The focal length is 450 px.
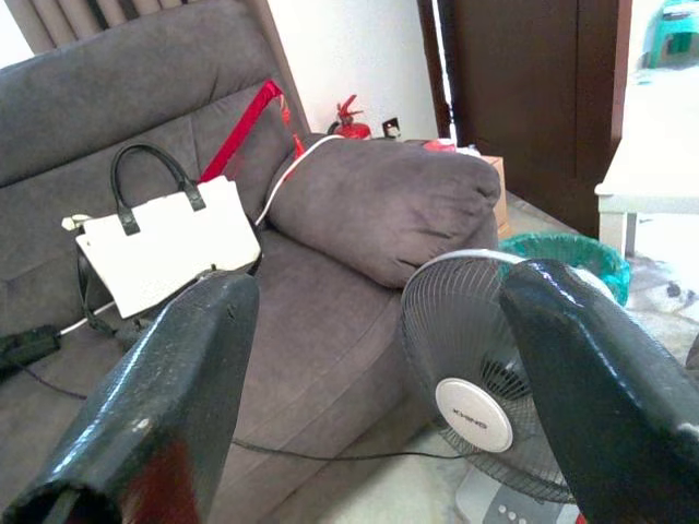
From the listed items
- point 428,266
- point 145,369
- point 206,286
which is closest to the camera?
point 145,369

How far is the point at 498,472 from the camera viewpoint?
55.3 centimetres

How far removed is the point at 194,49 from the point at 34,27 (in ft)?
1.550

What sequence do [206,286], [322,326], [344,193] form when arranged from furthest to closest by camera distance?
1. [344,193]
2. [322,326]
3. [206,286]

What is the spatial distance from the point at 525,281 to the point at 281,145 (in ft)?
3.247

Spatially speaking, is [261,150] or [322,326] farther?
[261,150]

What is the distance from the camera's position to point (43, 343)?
2.584ft

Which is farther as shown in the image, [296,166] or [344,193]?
[296,166]

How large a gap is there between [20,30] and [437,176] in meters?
1.118

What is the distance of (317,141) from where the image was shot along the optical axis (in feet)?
3.428

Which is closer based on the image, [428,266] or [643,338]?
[643,338]

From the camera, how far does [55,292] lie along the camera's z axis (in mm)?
852

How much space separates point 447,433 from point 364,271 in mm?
276

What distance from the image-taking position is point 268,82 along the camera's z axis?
3.109 ft

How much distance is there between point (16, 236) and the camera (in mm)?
841

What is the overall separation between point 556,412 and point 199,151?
38.86 inches

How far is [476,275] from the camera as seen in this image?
0.493 metres

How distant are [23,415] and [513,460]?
698mm

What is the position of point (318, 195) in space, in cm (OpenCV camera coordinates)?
(-6.6, -12.5, 85.7)

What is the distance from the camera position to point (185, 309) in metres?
0.076

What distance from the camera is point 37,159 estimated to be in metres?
0.877

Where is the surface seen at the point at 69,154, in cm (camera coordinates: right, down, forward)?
(-58.0, -21.7, 90.2)

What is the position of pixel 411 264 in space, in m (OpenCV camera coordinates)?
(0.088, 0.006, 0.666)
